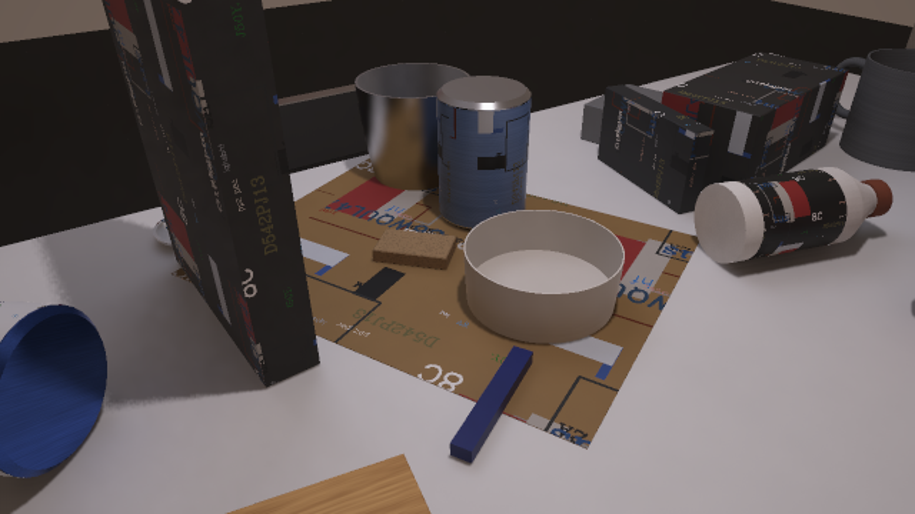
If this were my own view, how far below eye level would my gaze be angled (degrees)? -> 33 deg
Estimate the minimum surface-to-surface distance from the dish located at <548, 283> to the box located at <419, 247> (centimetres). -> 2.2 centimetres
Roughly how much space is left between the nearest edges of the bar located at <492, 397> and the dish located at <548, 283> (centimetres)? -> 1.6 centimetres
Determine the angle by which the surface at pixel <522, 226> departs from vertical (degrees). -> 3 deg
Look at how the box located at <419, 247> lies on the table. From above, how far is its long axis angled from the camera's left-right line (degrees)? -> 13 deg
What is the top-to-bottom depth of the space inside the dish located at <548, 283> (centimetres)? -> 3.4 centimetres
